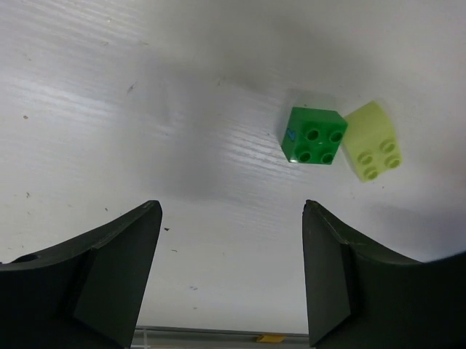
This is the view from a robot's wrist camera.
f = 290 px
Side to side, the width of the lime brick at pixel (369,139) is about 3.3 centimeters.
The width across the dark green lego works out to 3.6 centimeters.
